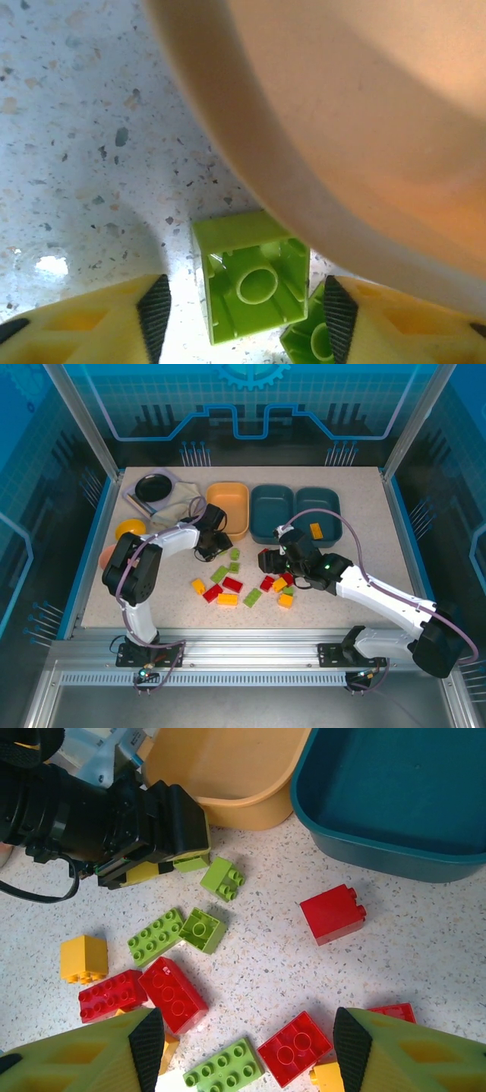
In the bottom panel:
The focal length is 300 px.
Q: What is the distance between the camera and the long green brick located at column 224, row 1073?
A: 238 millimetres
Q: The flat red brick located at column 293, row 1050 — how long is it?
A: 48 millimetres
